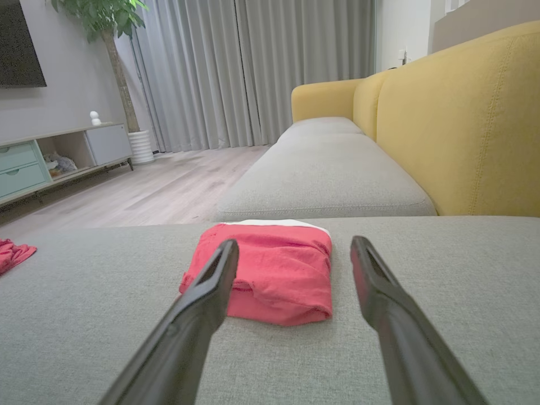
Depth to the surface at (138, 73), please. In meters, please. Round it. Roughly 3.85 m.
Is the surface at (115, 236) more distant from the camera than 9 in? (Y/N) Y.
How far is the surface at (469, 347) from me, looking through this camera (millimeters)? Roughly 200 mm.
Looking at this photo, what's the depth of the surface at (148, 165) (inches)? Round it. Roughly 131 in.
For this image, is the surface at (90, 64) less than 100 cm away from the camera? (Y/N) N.
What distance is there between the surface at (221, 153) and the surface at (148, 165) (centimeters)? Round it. Roughly 85 cm.
